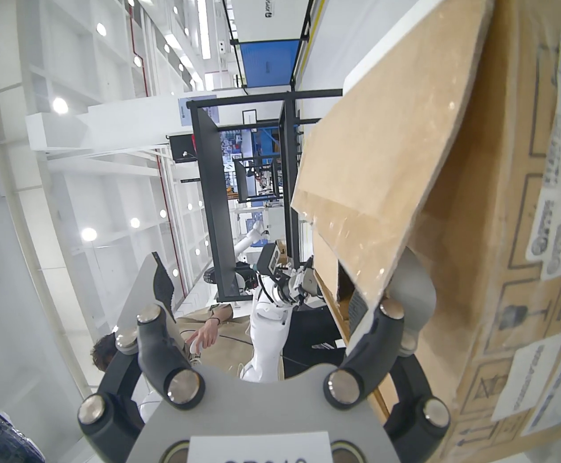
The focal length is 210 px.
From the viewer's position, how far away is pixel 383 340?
0.218 feet

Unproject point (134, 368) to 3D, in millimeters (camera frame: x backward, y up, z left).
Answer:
(-74, -50, 53)

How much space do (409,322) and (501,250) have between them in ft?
0.154

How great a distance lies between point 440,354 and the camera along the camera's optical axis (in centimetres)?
10.7

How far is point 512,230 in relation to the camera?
0.077 m

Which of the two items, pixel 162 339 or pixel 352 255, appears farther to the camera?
pixel 352 255

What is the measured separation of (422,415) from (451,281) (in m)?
0.064

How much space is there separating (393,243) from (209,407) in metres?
0.078

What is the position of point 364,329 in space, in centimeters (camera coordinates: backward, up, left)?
(-7.5, -3.5, -2.9)

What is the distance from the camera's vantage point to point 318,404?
53mm

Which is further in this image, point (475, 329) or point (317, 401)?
point (475, 329)

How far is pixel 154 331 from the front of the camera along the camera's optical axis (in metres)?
0.071

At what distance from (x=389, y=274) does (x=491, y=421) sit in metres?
0.113

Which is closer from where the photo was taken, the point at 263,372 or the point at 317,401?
the point at 317,401

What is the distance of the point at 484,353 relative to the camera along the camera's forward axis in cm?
9.1

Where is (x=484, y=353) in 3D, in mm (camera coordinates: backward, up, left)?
(-91, -55, -91)

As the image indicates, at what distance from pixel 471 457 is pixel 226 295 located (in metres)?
0.877

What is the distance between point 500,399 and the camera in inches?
3.84

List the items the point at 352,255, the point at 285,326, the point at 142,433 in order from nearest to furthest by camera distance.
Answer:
the point at 142,433 → the point at 352,255 → the point at 285,326

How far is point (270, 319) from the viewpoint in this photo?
56.9 cm

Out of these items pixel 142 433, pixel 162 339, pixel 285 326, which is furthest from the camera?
pixel 285 326

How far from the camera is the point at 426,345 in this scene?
4.50 inches

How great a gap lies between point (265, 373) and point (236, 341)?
1.031 ft
